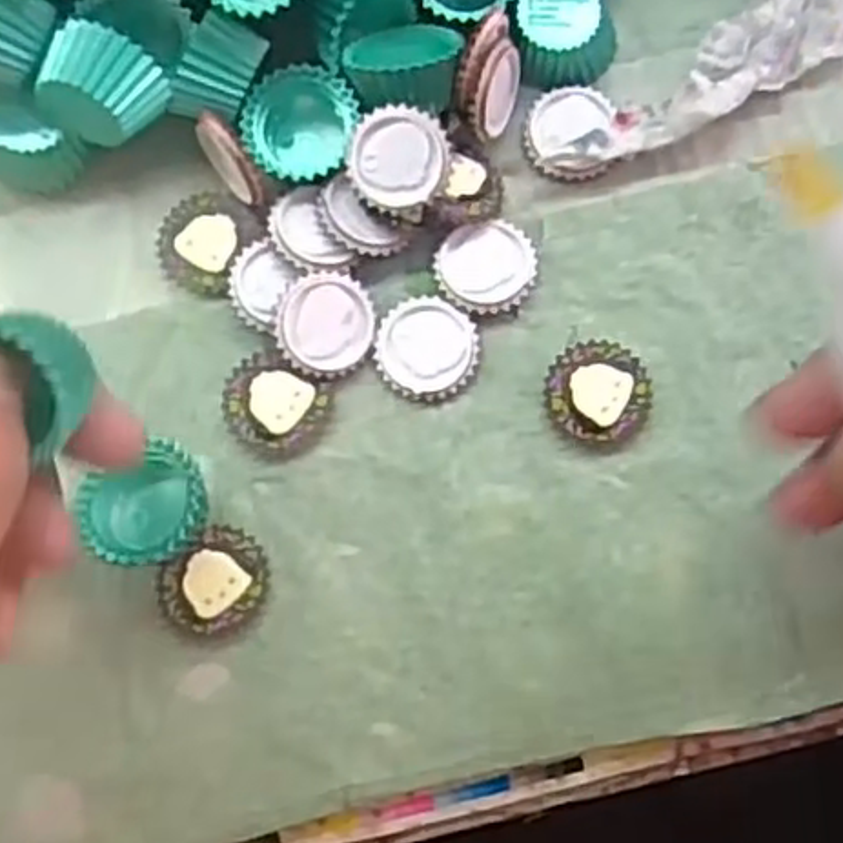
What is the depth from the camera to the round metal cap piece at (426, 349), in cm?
31.4
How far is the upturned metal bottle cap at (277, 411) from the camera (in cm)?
31.0
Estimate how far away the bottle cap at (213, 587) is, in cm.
30.0
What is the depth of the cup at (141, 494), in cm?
29.9
